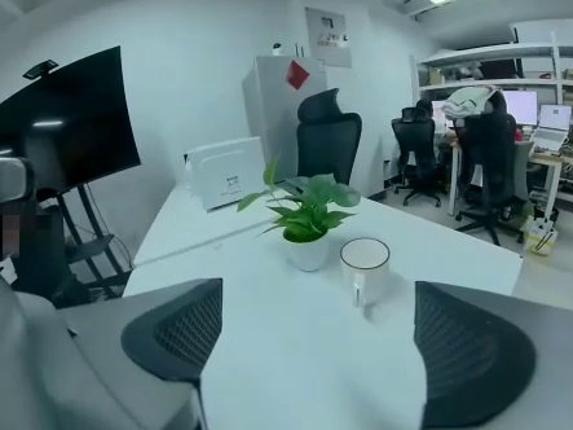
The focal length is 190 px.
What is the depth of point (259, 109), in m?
1.192
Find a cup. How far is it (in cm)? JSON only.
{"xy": [365, 257], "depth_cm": 31.4}
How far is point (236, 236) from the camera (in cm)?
56.3
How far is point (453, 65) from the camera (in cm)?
236.3
